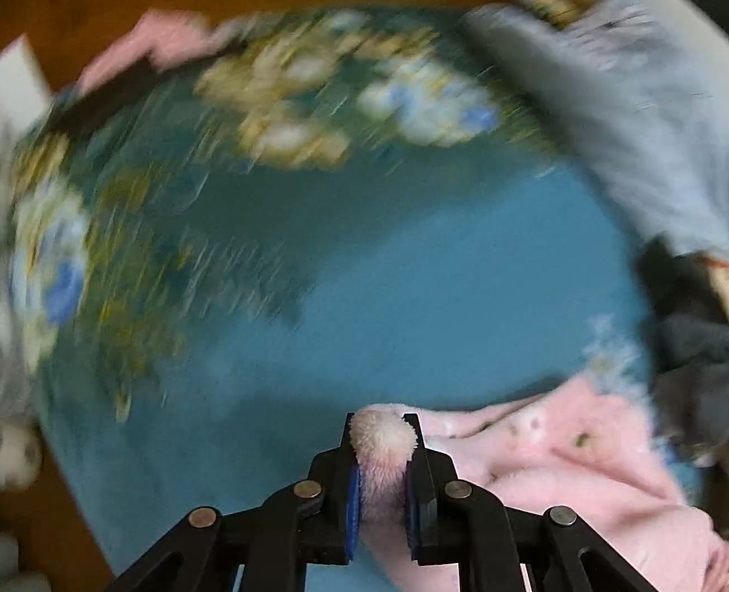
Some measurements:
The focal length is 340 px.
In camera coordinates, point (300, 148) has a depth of 348 mm.
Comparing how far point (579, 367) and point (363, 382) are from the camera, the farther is point (579, 367).
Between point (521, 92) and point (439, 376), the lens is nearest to point (439, 376).
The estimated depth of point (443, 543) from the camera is 59 mm.
